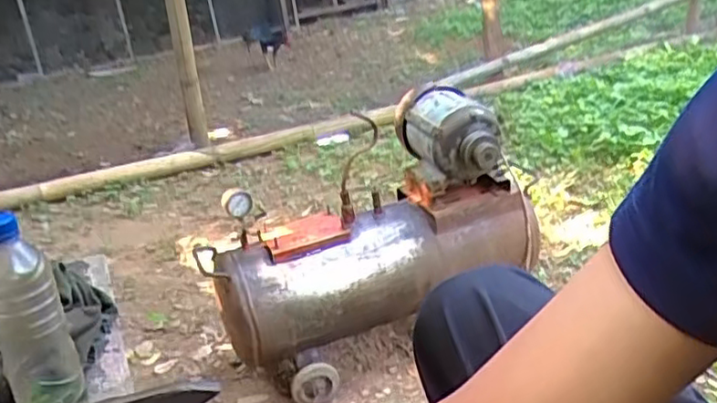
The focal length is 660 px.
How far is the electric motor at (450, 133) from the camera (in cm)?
134.5
